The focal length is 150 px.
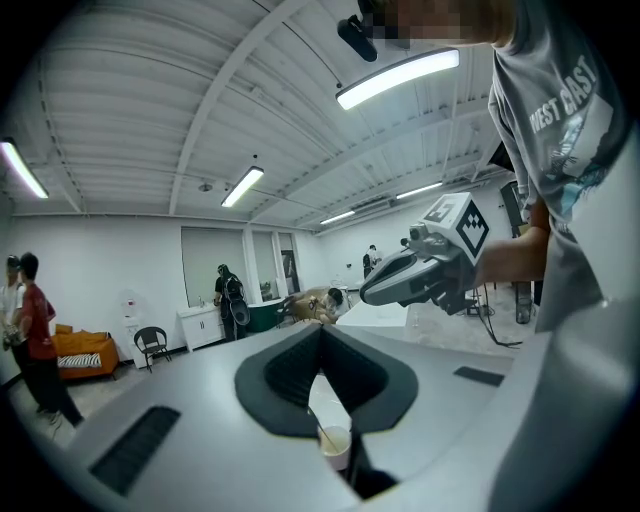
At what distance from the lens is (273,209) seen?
3484 mm

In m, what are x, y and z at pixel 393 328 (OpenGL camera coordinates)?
(0.631, -0.652, -1.150)

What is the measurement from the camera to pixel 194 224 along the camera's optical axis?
2646 millimetres

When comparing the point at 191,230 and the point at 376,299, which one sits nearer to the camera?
the point at 376,299

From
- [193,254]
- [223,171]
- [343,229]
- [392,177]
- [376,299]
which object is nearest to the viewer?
[376,299]

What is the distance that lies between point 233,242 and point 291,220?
1.852m

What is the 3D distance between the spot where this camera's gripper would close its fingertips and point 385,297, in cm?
11.2

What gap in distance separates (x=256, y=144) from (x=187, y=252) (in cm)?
252.5

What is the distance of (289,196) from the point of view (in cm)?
277.3

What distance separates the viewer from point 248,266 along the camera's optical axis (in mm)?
3499

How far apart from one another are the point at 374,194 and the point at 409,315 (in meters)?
2.813

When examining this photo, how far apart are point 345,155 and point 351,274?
367.2 cm

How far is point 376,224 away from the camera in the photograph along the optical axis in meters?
4.401

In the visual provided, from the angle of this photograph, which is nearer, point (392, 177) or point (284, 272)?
point (392, 177)

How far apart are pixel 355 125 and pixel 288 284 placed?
4.171m

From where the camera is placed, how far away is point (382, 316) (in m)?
1.488

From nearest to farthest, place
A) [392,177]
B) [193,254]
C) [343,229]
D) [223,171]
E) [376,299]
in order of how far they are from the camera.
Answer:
[376,299] < [223,171] < [193,254] < [392,177] < [343,229]

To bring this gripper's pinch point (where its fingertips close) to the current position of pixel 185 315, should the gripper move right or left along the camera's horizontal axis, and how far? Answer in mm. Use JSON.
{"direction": "left", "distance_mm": 2248}

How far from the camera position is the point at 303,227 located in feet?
15.546

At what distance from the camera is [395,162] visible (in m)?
2.404

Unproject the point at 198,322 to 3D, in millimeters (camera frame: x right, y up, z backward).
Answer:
(-2104, -1204, -2059)

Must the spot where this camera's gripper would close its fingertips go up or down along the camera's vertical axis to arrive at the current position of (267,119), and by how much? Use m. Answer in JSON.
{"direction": "up", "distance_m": 1.465}

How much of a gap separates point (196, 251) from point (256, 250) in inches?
59.87

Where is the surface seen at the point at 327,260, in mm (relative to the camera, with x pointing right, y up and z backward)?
(251, -261, -5235)

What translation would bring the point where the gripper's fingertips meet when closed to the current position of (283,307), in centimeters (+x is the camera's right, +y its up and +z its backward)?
(-79.3, -111.3, -296.3)

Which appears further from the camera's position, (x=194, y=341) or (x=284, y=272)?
(x=284, y=272)

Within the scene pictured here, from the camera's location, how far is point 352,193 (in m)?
3.526
